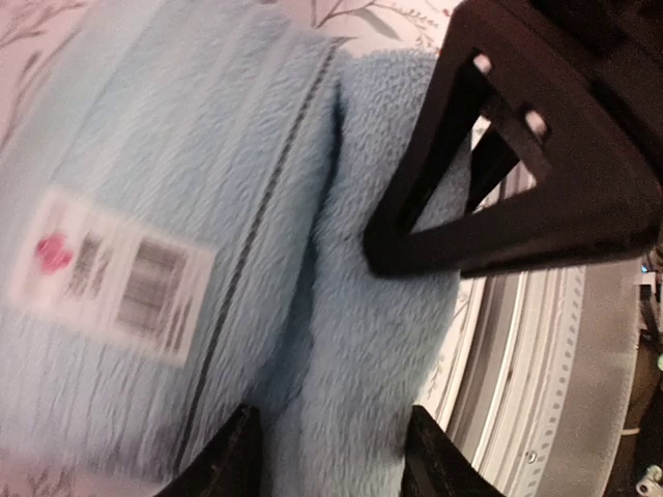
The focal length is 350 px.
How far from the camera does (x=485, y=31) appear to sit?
61 mm

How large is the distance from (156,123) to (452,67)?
8.4 cm

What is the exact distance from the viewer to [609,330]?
0.32 metres

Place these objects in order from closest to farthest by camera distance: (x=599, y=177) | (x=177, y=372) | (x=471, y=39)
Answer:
(x=599, y=177) < (x=471, y=39) < (x=177, y=372)

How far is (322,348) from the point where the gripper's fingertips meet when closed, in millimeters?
23

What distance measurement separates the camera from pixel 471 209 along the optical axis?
11.1cm

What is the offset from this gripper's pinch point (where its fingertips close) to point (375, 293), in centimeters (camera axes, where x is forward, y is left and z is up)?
(0.3, -1.3, 3.8)

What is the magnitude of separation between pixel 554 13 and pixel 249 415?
0.12 metres

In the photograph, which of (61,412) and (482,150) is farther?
(482,150)

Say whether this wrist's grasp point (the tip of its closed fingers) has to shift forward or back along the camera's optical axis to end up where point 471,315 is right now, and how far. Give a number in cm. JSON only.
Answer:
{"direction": "forward", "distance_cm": 7.4}

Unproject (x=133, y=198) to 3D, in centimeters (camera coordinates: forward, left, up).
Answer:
(8.9, 5.5, 1.3)

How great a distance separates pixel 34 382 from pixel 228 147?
0.303 feet

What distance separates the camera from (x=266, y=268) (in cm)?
10.4

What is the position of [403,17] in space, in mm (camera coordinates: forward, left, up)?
(163, -41, 124)

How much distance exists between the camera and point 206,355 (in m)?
0.10

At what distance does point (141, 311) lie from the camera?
0.289 feet

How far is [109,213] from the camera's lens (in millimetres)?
86

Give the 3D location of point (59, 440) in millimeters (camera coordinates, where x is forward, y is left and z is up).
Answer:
(71, 78, -57)

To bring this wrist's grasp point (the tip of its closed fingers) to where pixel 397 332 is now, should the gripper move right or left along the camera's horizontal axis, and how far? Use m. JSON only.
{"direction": "right", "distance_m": 0.018}

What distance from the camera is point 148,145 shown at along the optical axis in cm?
9.3

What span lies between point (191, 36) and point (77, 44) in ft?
0.13

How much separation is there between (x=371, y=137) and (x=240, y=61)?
0.176 feet

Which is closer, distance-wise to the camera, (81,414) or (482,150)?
(81,414)

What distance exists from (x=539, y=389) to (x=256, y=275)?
0.22 m

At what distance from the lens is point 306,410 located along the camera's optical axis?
8.9cm

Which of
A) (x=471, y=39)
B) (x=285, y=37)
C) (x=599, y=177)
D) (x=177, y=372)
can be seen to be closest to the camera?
(x=599, y=177)

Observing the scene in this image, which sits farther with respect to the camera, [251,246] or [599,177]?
[251,246]
